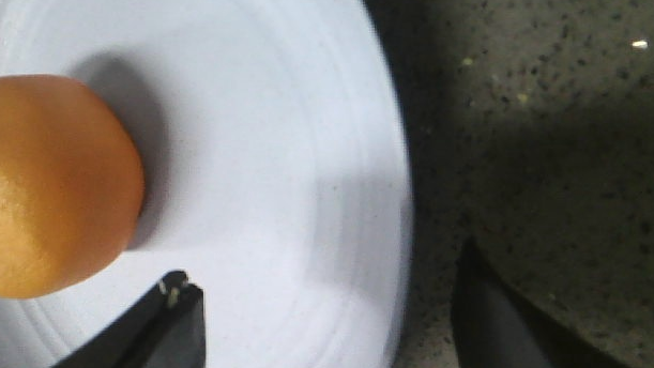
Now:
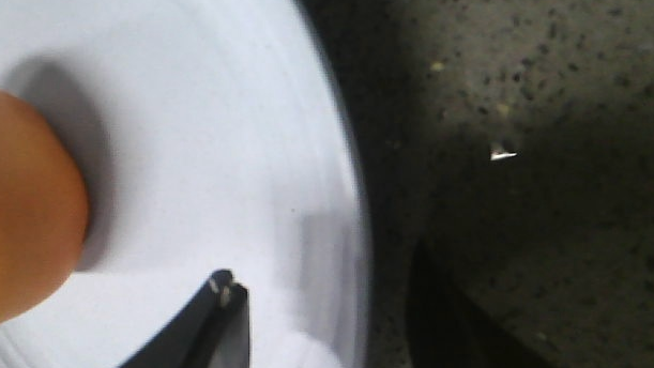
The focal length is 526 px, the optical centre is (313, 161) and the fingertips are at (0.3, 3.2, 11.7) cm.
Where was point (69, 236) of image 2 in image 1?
[124, 215]
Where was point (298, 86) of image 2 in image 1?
[345, 77]
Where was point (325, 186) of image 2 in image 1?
[366, 164]
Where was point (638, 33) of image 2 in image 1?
[635, 34]
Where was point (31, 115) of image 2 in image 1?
[97, 102]
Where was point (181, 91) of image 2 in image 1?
[238, 83]
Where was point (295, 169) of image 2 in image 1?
[339, 150]
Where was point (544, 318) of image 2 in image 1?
[554, 280]
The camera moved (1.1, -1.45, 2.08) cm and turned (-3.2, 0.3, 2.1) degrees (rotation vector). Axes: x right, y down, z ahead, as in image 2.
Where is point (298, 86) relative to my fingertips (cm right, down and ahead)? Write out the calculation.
Same point in image 1: (345, 77)
Lens distortion: small
Without the rotation = (345, 77) rotated by (3.2, -0.3, -2.1) degrees = (339, 46)
Disparity in x = 339 − 298 = 41 px
Pixels from centre = 339 − 313 = 26 px
Depth = (focal length × move right − pixels from centre × move ahead) / disparity = (526 × 1.1 − 26 × 2.08) / 41 = (578.6 − 54.08) / 41 = 524.52 / 41 = 12.8 cm
Right of the camera = (x − centre x) × depth / focal length = (298 − 313) × 12.8 / 526 = -0.4 cm
Down from the camera = (y − centre y) × depth / focal length = (86 − 161) × 12.8 / 526 = -1.8 cm
From the fingertips = (right, down, depth) − fingertips = (-0.4, -1.8, 12.8) − (0.3, 3.2, 11.7) = (-0.7, -5.0, 1.1) cm
If I closed now, would that point be between the fingertips? no
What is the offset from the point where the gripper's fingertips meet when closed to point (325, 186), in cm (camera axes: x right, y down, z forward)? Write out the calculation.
Same point in image 1: (366, 164)
Lens distortion: small
Without the rotation = (366, 164) rotated by (3.2, -0.3, -2.1) degrees = (363, 133)
Disparity in y = 133 − 186 = -53 px
Pixels from centre = 133 − 161 = -28 px
Depth = (focal length × move down − pixels from centre × move ahead) / disparity = (526 × (-1.45) − (-28) × 2.08) / (-53) = (-762.7 − (-58.24)) / (-53) = -704.46 / (-53) = 13.3 cm
Right of the camera = (x − centre x) × depth / focal length = (325 − 313) × 13.3 / 526 = 0.3 cm
Down from the camera = (y − centre y) × depth / focal length = (186 − 161) × 13.3 / 526 = 0.6 cm
From the fingertips = (right, down, depth) − fingertips = (0.3, 0.6, 13.3) − (0.3, 3.2, 11.7) = (0.0, -2.6, 1.6) cm
If I closed now, would that point be between the fingertips? no
